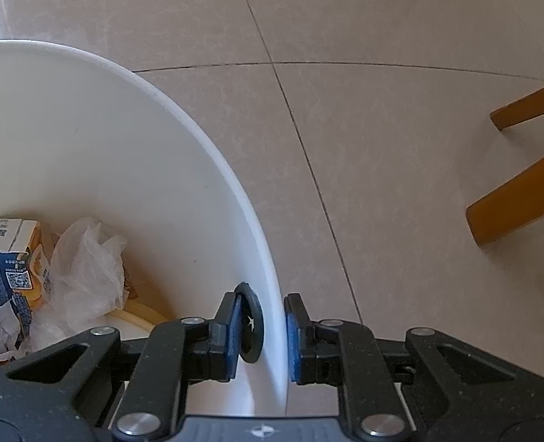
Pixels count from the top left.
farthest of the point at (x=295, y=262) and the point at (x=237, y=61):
the point at (x=237, y=61)
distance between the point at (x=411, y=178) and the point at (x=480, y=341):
240 millimeters
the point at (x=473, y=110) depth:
629 millimeters
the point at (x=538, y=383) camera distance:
63 millimeters
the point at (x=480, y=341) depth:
468 millimeters
